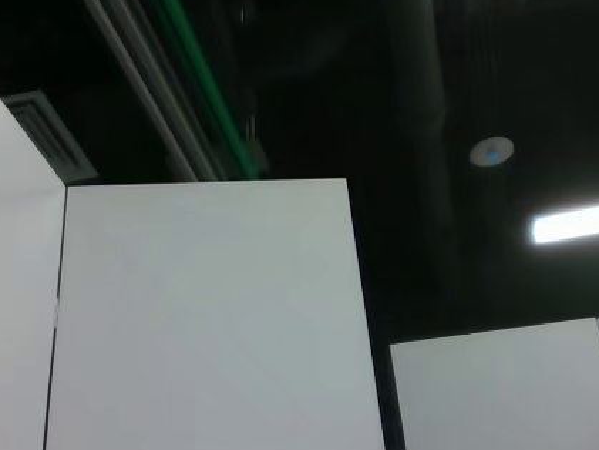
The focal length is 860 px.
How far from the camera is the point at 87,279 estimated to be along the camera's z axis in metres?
1.12

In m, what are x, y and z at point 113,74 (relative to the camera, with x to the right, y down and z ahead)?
(-0.605, -0.488, 2.806)

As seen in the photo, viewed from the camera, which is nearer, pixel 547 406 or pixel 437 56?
pixel 547 406

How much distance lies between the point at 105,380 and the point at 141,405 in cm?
5.5

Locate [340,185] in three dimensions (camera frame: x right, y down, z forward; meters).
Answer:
(0.058, -0.055, 1.221)

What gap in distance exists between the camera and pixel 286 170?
3.94 metres

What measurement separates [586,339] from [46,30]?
6.057ft

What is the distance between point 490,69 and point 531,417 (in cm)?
244.1

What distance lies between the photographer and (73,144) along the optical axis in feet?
10.20

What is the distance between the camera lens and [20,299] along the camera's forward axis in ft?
3.30

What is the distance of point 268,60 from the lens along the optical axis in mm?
3052

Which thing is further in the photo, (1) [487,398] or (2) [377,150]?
(2) [377,150]

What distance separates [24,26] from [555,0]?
6.021 ft

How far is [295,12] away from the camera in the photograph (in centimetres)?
300.6

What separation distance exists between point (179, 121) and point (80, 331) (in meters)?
1.86

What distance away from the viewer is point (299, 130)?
378.3 centimetres

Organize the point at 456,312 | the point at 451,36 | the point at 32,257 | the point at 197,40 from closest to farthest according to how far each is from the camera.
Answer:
the point at 32,257, the point at 197,40, the point at 451,36, the point at 456,312

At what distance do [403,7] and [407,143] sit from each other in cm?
100.8

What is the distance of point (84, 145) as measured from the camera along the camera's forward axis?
3.13 m

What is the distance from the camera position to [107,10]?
2519 millimetres

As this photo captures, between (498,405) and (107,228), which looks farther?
(498,405)

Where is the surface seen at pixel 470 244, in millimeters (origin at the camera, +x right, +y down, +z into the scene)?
(971, 110, 4968)

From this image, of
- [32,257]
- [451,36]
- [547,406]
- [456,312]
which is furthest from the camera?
[456,312]
